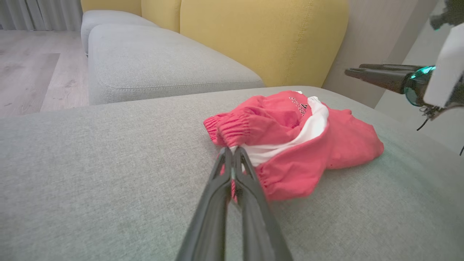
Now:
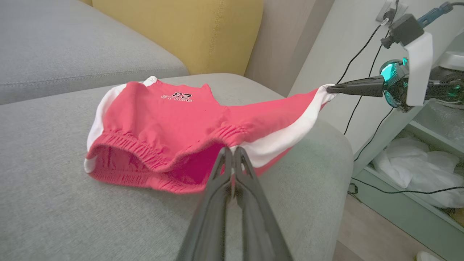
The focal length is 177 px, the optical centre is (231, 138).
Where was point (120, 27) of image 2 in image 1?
[205, 48]
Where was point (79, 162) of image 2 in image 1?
[193, 155]
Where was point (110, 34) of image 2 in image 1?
[199, 53]
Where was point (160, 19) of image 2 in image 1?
[240, 38]
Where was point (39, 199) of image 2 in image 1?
[160, 188]
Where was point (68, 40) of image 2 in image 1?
[167, 56]
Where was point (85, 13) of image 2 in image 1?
[177, 38]
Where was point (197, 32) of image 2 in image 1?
[277, 47]
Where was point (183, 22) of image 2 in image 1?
[263, 38]
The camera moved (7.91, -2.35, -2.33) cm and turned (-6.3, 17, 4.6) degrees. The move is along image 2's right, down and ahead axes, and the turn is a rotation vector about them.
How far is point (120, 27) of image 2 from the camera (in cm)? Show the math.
Same point in image 1: (205, 48)
Lens distortion: too large to triangulate
Depth by eye ~ 74.7 cm
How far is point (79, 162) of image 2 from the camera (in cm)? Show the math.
Same point in image 1: (193, 155)
Lens distortion: too large to triangulate
Depth by eye ~ 19.8 cm
